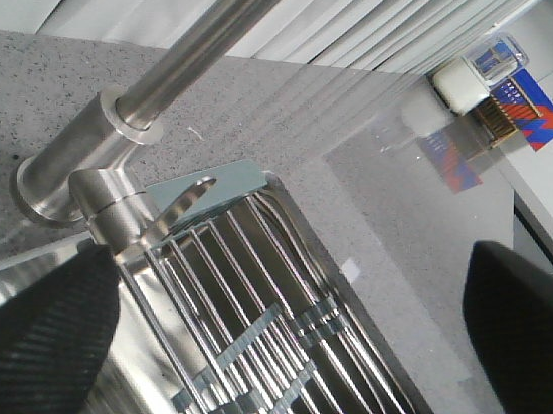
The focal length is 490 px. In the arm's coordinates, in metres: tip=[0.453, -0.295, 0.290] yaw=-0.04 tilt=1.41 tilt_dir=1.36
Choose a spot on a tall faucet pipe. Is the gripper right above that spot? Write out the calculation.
Tall faucet pipe: at (217, 32)
Spot straight below the gripper: below the picture
Error right in the picture ≈ -0.021 m
Error up in the picture ≈ 0.168 m
Picture right, in the arm's axes = (cos(yaw), sin(yaw)) = (cos(-0.04), sin(-0.04)) = (0.999, -0.040)
Picture up, in the arm's axes = (-sin(yaw), cos(yaw)) = (0.040, 0.999)
Move = error right × picture right + error up × picture up = -0.021 × (0.999, -0.040) + 0.168 × (0.040, 0.999) = (-0.014, 0.169) m
Target = tip + move = (0.453, -0.295) + (-0.014, 0.169) = (0.439, -0.126) m
Length of the move = √((-0.014)² + 0.169²) = 0.170 m
Lined up (within 0.02 m)? 0.170 ≥ 0.02, so no
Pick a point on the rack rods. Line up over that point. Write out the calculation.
Rack rods: at (257, 304)
Spot straight below the gripper: below the picture
Error right in the picture ≈ 0.199 m
Error up in the picture ≈ 0.217 m
Picture right, in the arm's axes = (cos(yaw), sin(yaw)) = (cos(-0.04), sin(-0.04)) = (0.999, -0.040)
Picture up, in the arm's axes = (-sin(yaw), cos(yaw)) = (0.040, 0.999)
Move = error right × picture right + error up × picture up = 0.199 × (0.999, -0.040) + 0.217 × (0.040, 0.999) = (0.207, 0.209) m
Target = tip + move = (0.453, -0.295) + (0.207, 0.209) = (0.660, -0.086) m
Length of the move = √(0.207² + 0.209²) = 0.294 m
Lined up before the move (within 0.02 m)? 0.294 ≥ 0.02, so no
